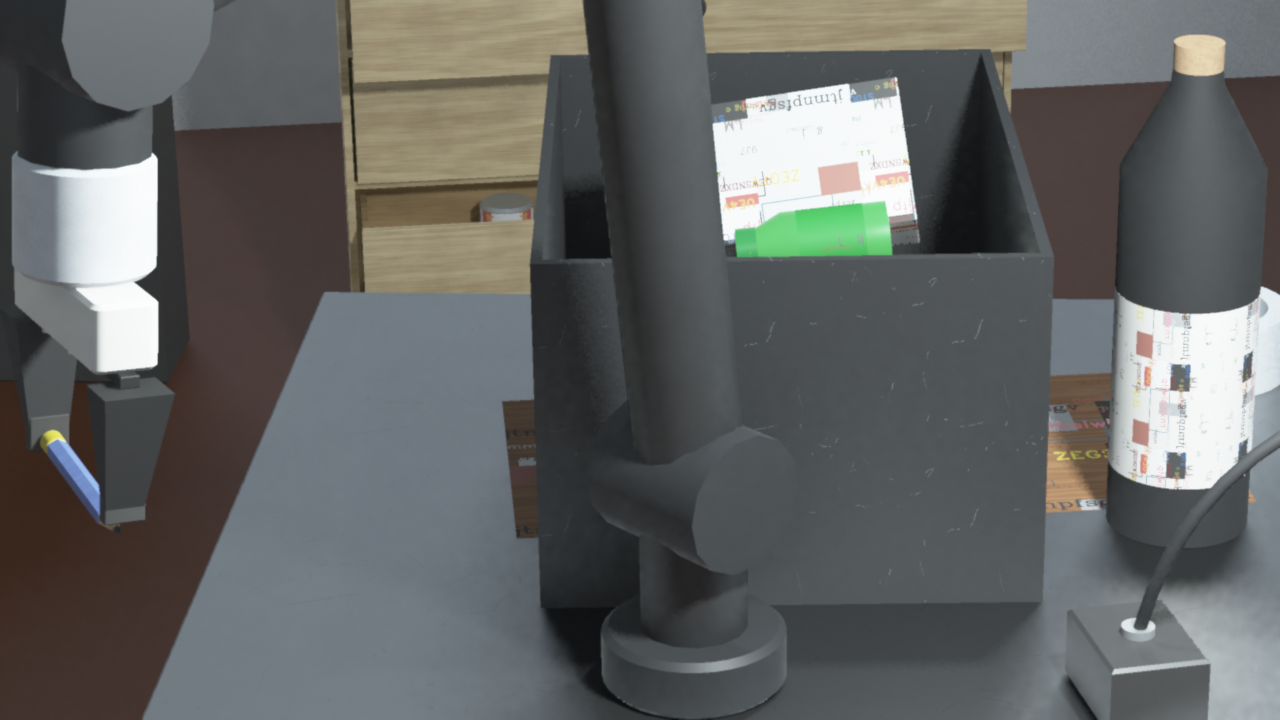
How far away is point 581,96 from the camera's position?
2294mm

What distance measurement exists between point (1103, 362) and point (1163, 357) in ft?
1.05

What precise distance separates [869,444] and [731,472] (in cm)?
16.0

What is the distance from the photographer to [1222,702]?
188.2 centimetres

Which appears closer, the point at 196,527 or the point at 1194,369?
the point at 1194,369

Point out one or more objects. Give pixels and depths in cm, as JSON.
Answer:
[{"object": "pencil", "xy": [75, 474], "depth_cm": 158.7}]

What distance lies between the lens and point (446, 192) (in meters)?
4.10

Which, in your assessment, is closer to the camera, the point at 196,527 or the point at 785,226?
the point at 785,226

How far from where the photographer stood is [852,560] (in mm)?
1992

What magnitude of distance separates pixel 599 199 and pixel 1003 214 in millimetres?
319

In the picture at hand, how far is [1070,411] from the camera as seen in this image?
7.423 ft

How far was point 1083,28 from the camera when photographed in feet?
17.52

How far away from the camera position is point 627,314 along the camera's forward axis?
1806 mm

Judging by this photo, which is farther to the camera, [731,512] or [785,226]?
[785,226]

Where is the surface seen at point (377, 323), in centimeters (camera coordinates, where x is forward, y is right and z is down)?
(243.2, -19.0, -2.6)

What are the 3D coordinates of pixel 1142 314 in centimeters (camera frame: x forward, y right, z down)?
(202.0, 30.3, -2.7)

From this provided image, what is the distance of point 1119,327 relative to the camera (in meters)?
2.04

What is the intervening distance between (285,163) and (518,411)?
2.87 m
